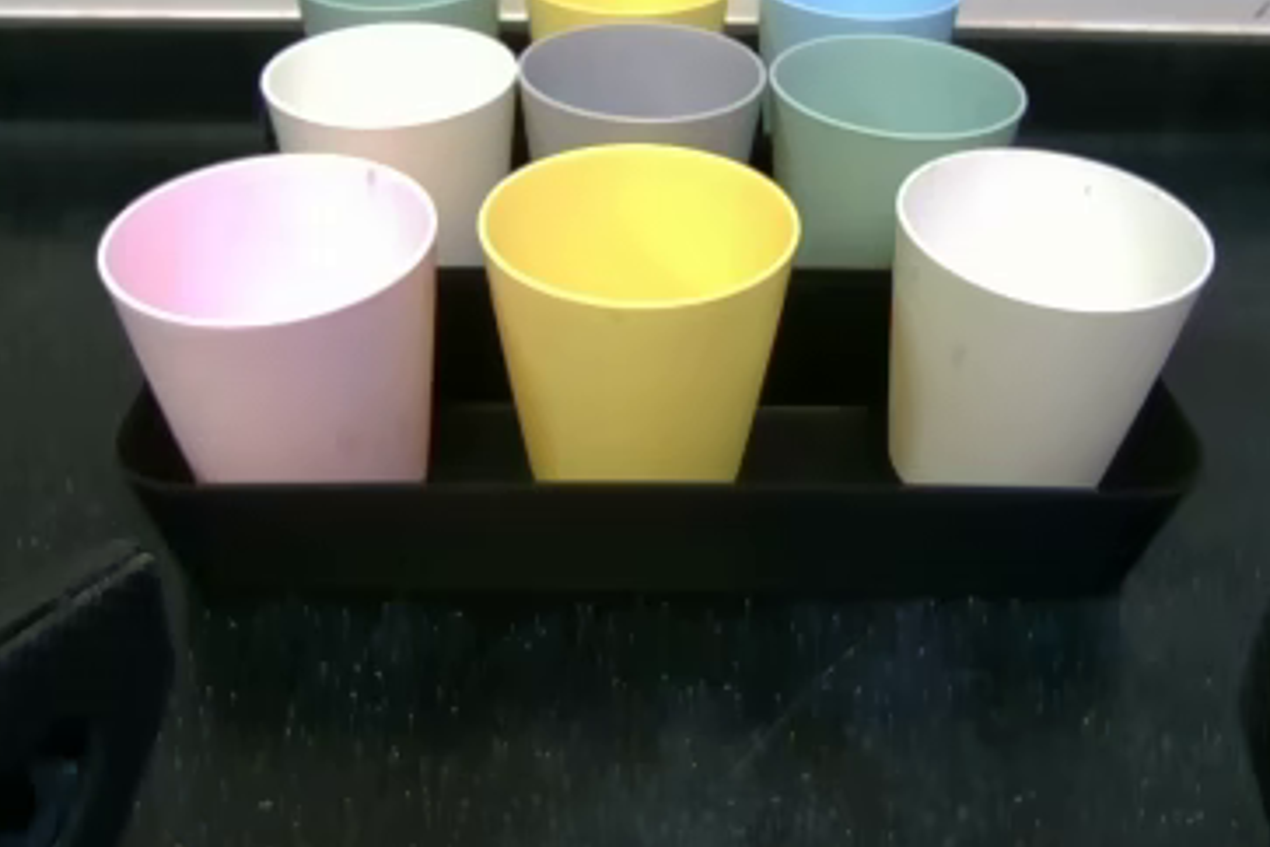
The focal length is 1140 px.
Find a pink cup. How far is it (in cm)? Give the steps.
Pixel: (264, 260)
Opposite edges: (267, 159), (267, 481)
Span in pixels = 481 - 159 = 322 px
Actual span ≈ 8.3 cm
Depth = focal length * actual span / span in pixels = 1140 * 8.3 / 322 = 29.4 cm
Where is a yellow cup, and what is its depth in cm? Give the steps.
Pixel: (638, 232)
Opposite edges: (640, 145), (640, 477)
Span in pixels = 477 - 145 = 332 px
Actual span ≈ 9.0 cm
Depth = focal length * actual span / span in pixels = 1140 * 9.0 / 332 = 30.9 cm
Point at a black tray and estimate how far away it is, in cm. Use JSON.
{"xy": [816, 526], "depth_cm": 28.2}
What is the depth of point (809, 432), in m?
0.351
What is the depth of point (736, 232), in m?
0.305
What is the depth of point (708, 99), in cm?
38.0
